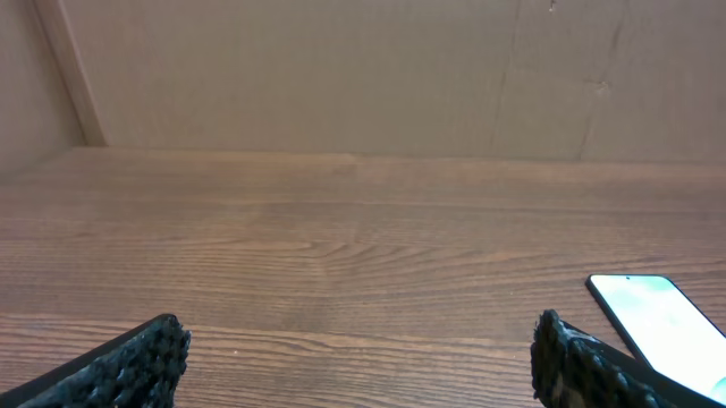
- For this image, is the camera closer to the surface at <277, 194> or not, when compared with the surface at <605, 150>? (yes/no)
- Yes.
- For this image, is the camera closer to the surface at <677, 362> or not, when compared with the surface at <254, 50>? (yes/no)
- Yes.
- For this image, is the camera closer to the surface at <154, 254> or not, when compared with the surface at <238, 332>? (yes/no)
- No.
